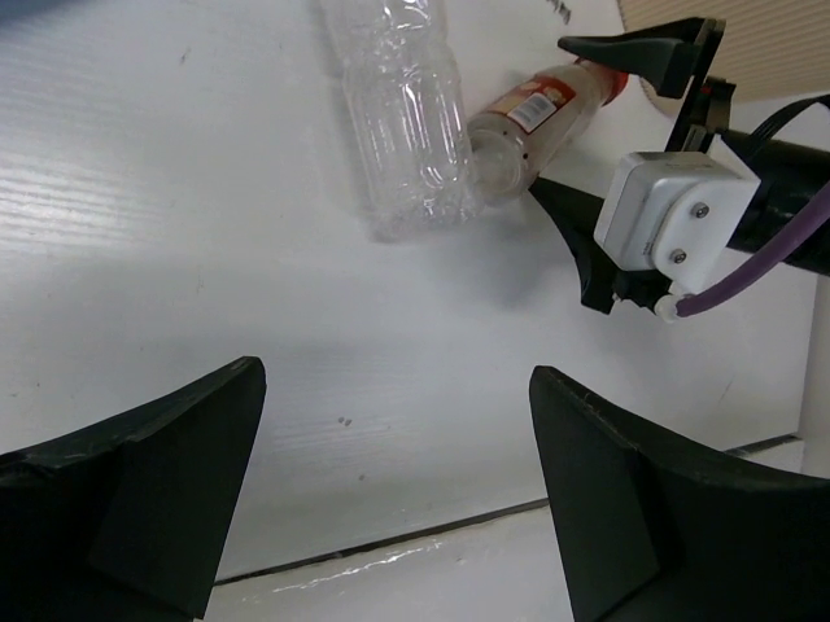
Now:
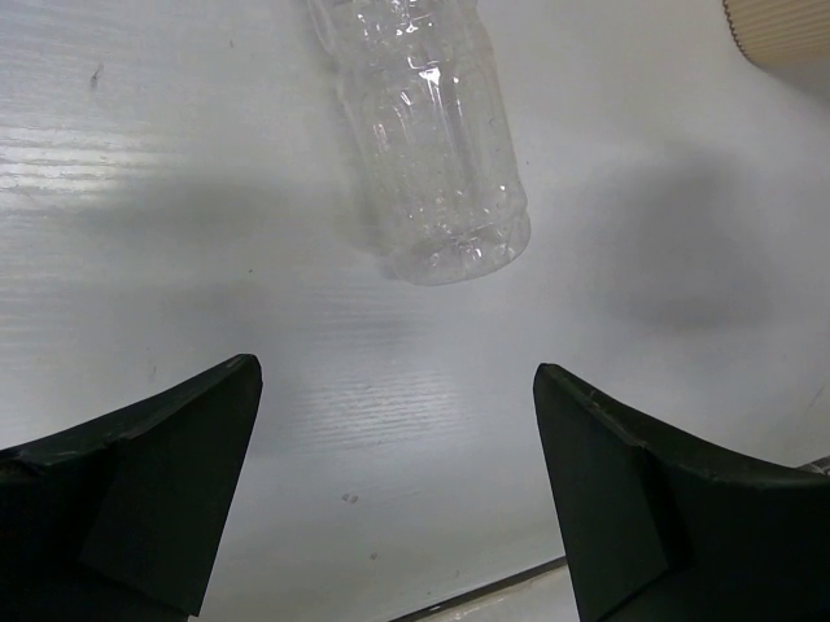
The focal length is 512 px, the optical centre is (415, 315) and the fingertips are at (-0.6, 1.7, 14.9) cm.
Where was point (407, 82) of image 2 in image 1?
[392, 84]
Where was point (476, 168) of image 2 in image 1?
[437, 152]
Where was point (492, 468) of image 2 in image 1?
[459, 412]
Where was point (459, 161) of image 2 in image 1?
[425, 147]
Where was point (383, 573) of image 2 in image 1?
[368, 494]
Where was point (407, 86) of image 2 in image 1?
[392, 87]
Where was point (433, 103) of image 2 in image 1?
[409, 101]
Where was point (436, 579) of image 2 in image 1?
[412, 508]
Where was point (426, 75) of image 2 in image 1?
[405, 80]
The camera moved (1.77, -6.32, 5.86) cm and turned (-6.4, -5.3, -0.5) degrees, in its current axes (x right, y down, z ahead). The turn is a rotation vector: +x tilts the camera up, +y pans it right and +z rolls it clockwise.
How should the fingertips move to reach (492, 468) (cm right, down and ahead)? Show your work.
Match in image 1: (459, 412)
Lens distortion: small
Without the rotation = (459, 412) rotated by (6.4, 5.3, 0.5) degrees = (506, 355)
Parallax in y = 355 − 468 = -113 px
Pixels from centre = 355 − 315 = 40 px
Depth = (focal length × move down − pixels from centre × move ahead) / parallax = (512 × (-6.32) − 40 × 5.86) / (-113) = (-3235.84 − 234.4) / (-113) = -3470.24 / (-113) = 30.7 cm
Right of the camera = (x − centre x) × depth / focal length = (492 − 415) × 30.7 / 512 = 4.6 cm
Down from the camera = (y − centre y) × depth / focal length = (468 − 315) × 30.7 / 512 = 9.2 cm
Offset = (right, down, depth) − fingertips = (4.6, 9.2, 30.7) − (-0.6, 1.7, 14.9) = (5.2, 7.5, 15.8) cm
Between the fingers? no
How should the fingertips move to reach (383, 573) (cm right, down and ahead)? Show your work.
Match in image 1: (368, 494)
Lens distortion: small
Without the rotation = (368, 494) rotated by (6.4, 5.3, 0.5) degrees = (415, 431)
Parallax in y = 431 − 573 = -142 px
Pixels from centre = 431 − 315 = 116 px
Depth = (focal length × move down − pixels from centre × move ahead) / parallax = (512 × (-6.32) − 116 × 5.86) / (-142) = (-3235.84 − 679.76) / (-142) = -3915.6 / (-142) = 27.6 cm
Right of the camera = (x − centre x) × depth / focal length = (383 − 415) × 27.6 / 512 = -1.7 cm
Down from the camera = (y − centre y) × depth / focal length = (573 − 315) × 27.6 / 512 = 13.9 cm
Offset = (right, down, depth) − fingertips = (-1.7, 13.9, 27.6) − (-0.6, 1.7, 14.9) = (-1.1, 12.2, 12.7) cm
Between the fingers? no
